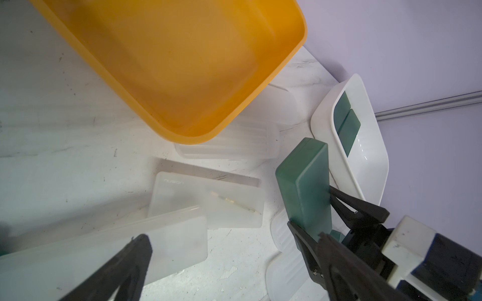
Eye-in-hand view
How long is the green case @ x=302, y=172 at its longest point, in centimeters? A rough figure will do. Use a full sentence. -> At full length, the green case @ x=302, y=172 measures close to 12 centimeters.
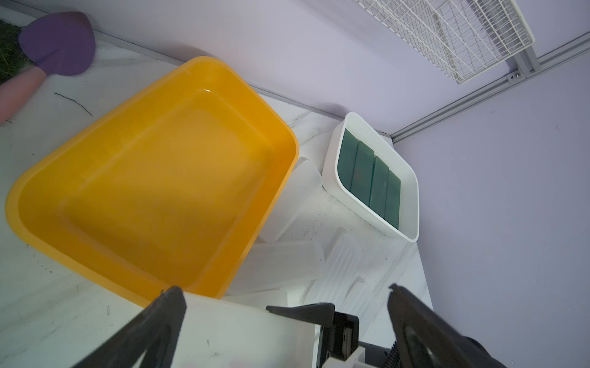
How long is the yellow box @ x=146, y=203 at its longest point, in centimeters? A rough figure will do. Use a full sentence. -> At full length, the yellow box @ x=146, y=203 measures close to 36 centimeters.
